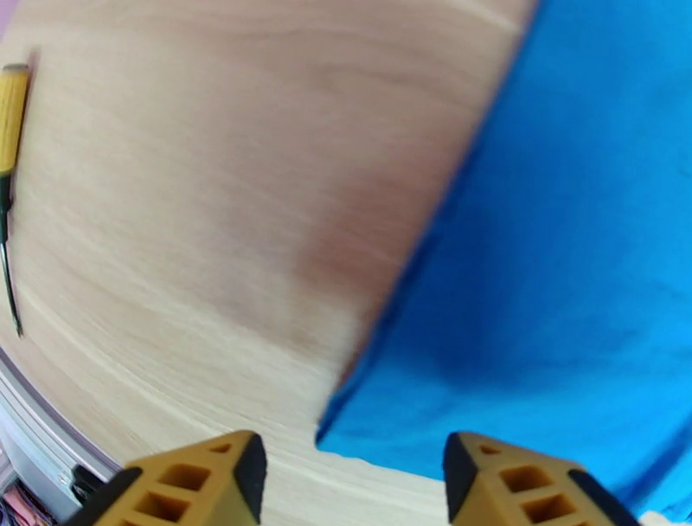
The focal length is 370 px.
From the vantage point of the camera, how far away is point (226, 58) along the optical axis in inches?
3.68

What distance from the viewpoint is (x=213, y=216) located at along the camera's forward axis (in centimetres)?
10.9

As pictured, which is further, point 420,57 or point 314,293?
point 314,293

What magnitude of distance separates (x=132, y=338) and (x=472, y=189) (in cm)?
13.9

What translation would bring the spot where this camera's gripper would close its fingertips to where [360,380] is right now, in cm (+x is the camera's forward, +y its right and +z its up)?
(2.8, 0.1, 1.2)

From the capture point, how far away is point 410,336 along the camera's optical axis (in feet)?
0.366

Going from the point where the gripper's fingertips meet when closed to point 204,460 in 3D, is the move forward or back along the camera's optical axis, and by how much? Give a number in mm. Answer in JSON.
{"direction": "back", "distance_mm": 21}

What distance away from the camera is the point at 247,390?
127 mm

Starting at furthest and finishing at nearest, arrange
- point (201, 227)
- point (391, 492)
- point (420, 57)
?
point (391, 492) > point (201, 227) > point (420, 57)

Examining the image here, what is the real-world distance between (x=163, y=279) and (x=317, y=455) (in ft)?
0.297

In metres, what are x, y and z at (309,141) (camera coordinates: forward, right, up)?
(0.099, -0.012, 0.037)

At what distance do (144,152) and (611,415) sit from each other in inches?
8.19

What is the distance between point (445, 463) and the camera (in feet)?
0.295

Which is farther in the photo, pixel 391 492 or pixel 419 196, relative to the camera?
pixel 391 492

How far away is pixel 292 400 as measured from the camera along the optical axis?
0.411ft

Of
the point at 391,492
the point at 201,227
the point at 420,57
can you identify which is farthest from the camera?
the point at 391,492

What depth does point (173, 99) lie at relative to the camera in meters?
0.099

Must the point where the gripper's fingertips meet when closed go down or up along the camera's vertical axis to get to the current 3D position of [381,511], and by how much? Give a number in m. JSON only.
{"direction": "down", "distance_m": 0.064}

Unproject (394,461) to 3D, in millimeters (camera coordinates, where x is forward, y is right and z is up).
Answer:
(128, 17, -75)

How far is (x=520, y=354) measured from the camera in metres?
0.109

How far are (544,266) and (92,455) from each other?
0.305m

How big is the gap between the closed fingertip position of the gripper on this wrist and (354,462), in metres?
0.050

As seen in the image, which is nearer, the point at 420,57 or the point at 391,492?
the point at 420,57

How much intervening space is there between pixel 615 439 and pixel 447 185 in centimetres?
13.7

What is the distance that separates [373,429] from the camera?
123 mm

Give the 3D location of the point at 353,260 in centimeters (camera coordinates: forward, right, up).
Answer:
(10.8, 0.1, 0.3)

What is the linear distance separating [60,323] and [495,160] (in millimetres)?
202
